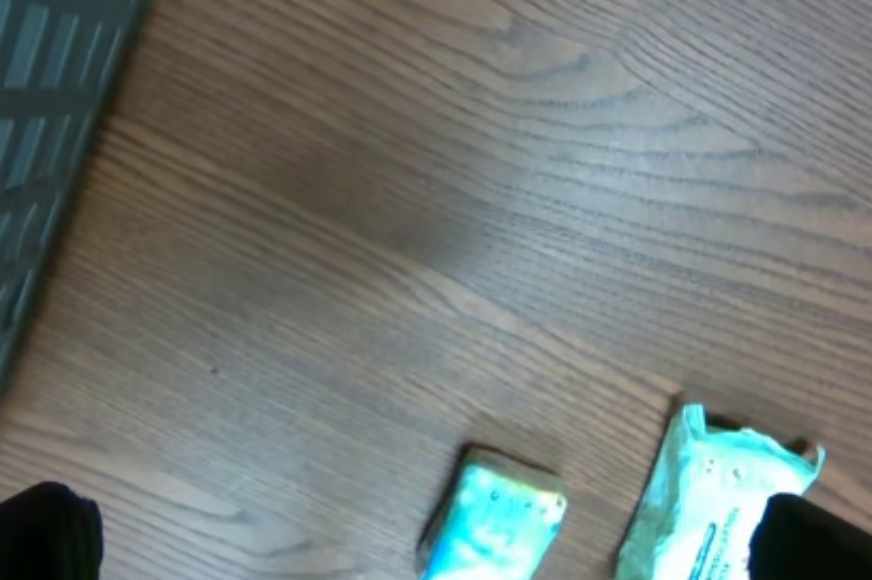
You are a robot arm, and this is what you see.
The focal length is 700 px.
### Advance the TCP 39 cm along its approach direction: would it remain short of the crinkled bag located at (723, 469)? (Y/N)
N

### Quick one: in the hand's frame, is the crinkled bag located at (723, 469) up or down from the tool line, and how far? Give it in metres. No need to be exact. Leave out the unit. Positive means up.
-0.16

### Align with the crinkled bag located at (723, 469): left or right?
right

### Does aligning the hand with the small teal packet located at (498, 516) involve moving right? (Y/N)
Y

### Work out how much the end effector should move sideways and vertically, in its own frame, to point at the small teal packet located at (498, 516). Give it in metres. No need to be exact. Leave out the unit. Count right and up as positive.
0.04, -0.18

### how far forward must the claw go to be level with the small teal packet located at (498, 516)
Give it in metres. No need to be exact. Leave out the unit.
0.18

